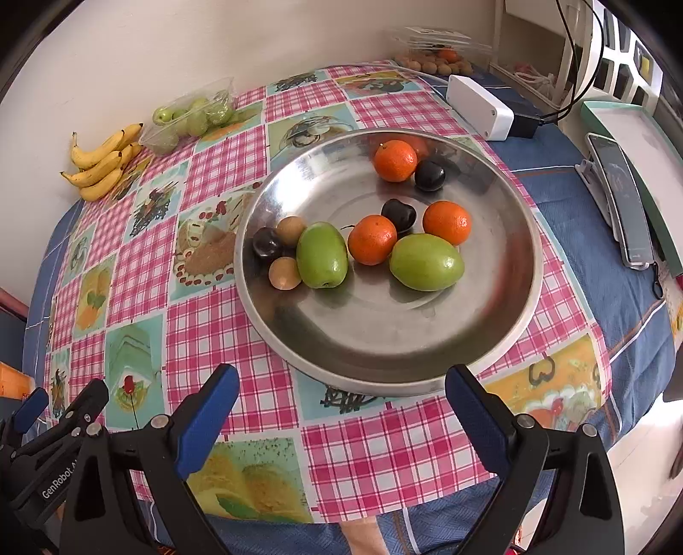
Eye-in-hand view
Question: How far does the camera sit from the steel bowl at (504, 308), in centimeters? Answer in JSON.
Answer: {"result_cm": 15.6}

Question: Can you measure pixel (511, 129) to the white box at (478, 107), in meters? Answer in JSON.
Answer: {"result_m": 0.051}

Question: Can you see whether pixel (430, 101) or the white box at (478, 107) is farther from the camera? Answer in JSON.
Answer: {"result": "pixel (430, 101)"}

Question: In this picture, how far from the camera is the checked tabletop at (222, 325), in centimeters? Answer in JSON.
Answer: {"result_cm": 20.0}

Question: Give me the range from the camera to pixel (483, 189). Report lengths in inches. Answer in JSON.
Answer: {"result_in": 7.6}

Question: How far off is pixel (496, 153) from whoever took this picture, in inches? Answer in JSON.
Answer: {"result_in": 9.0}

